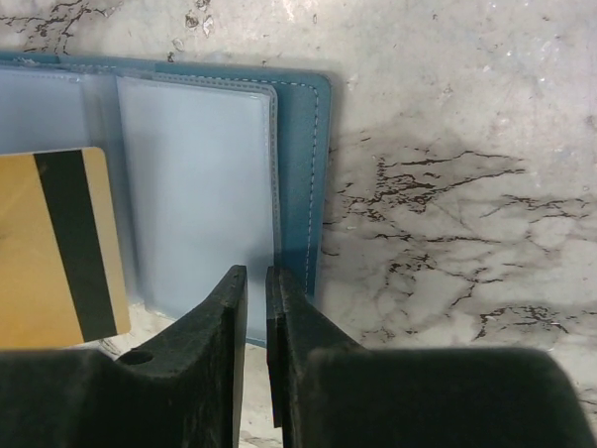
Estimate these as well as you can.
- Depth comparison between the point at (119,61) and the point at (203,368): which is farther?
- the point at (119,61)
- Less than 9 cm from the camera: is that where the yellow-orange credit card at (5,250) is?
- no
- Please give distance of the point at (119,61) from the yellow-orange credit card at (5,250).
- 7.3 cm
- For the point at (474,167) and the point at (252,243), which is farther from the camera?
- the point at (252,243)
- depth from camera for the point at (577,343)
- 13.4 cm
